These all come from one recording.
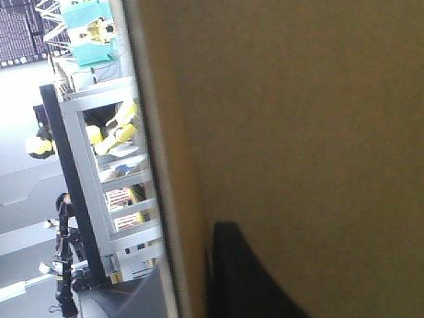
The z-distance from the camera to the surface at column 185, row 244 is 10.1 centimetres.
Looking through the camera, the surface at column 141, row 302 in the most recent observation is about 8.1 centimetres away.
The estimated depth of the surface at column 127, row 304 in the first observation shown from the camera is 8.1 centimetres.
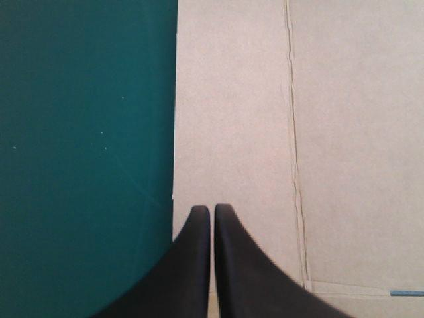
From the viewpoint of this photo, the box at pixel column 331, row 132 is 29.6 centimetres away.
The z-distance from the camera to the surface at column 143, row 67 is 35.2 centimetres.
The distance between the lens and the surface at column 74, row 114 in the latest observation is 34.9 centimetres.
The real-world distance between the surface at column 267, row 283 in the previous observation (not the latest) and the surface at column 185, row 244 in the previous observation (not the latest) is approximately 2.2 centimetres.
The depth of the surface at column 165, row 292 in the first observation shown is 8.5 centimetres.
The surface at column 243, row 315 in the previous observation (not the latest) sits 7.7 centimetres from the camera.
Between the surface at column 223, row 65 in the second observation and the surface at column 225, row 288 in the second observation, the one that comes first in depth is the surface at column 225, row 288 in the second observation.
